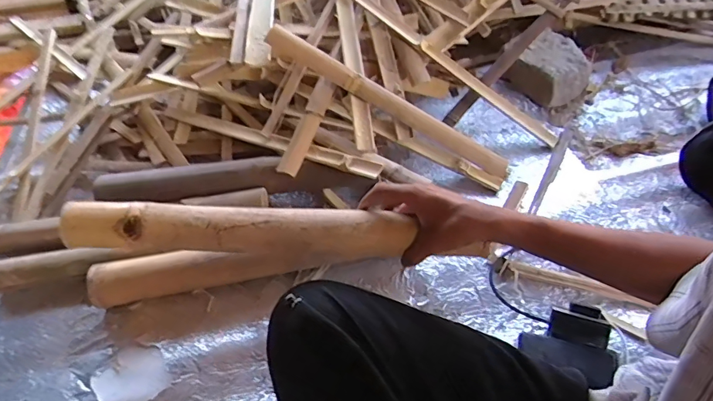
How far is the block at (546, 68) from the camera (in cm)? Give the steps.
Opposite edges: (573, 41), (526, 96)
Real span ≈ 16.8 cm
Span in the image = √((573 - 526)² + (96 - 41)²) = 72 px
Focal length ≈ 460 px
Depth = focal length · real span / span in the image = 460 · 16.8 / 72 = 107.3 cm
